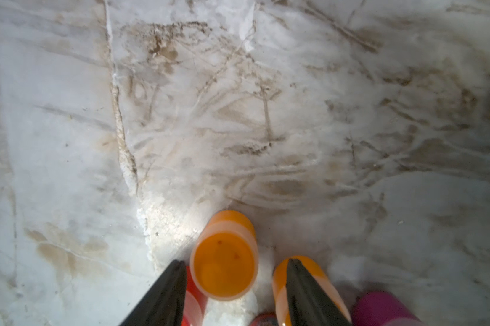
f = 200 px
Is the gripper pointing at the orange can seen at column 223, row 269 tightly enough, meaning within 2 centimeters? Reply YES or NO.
YES
